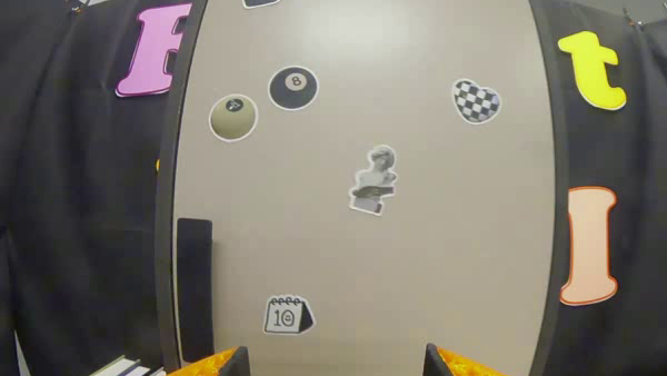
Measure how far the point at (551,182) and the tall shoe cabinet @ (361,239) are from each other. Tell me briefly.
Estimated: 19.5 centimeters.
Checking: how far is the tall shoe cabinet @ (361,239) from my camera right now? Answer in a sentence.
I'd say 30.6 centimeters.
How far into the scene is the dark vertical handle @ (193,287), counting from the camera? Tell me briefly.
Around 29.0 centimeters.
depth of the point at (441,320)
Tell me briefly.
Somewhere near 29.7 centimeters.
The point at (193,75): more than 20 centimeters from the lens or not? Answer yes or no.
Yes.
